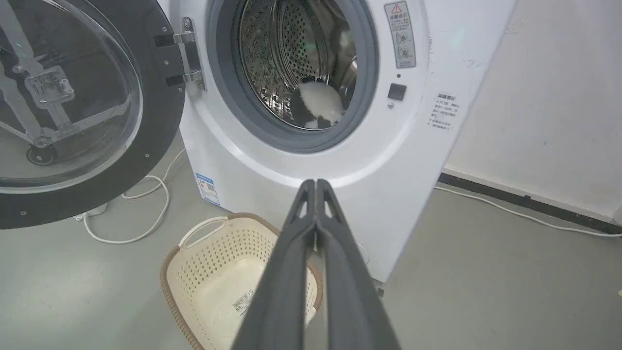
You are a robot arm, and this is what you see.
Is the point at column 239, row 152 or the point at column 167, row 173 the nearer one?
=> the point at column 239, row 152
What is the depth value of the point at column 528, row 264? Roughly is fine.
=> 66 cm
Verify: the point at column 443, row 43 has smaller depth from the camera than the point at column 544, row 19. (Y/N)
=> Y
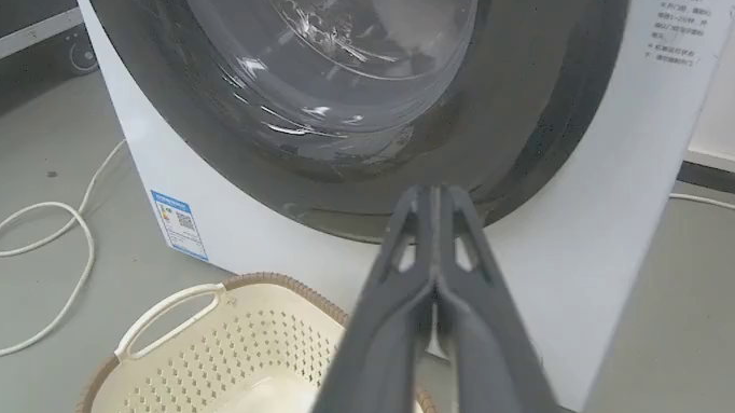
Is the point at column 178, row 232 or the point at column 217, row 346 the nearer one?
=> the point at column 217, row 346
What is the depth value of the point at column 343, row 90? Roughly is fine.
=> 51 cm
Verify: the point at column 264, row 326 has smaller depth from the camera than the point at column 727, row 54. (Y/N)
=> Y
